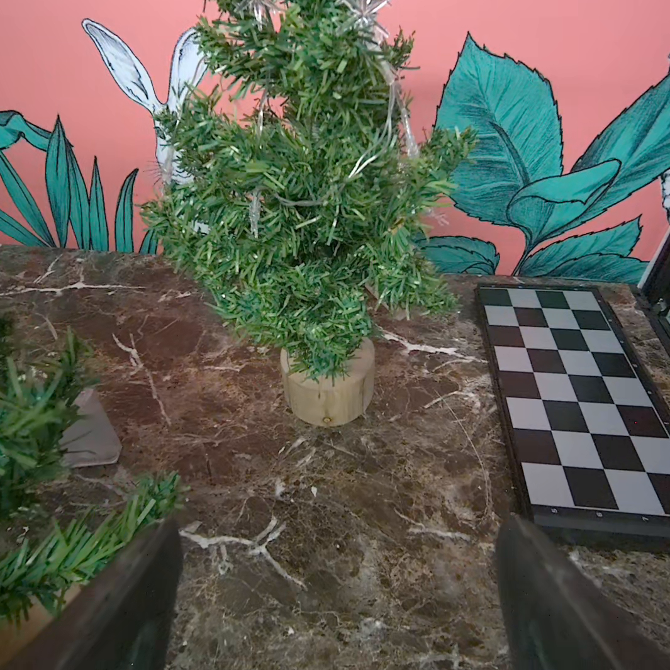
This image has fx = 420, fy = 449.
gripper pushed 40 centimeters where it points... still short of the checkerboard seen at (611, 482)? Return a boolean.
False
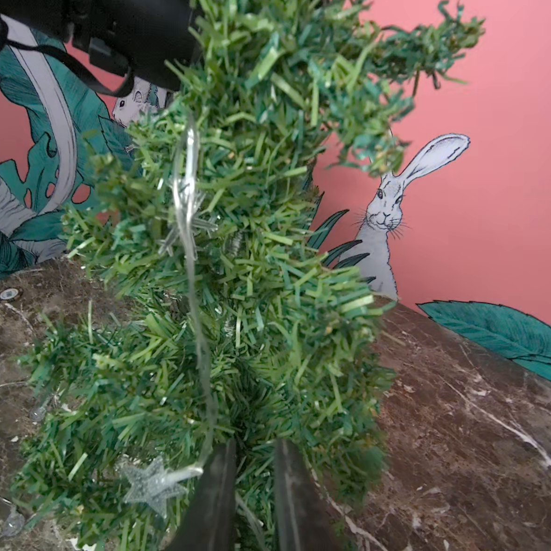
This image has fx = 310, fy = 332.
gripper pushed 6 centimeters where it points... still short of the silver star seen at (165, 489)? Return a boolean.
False
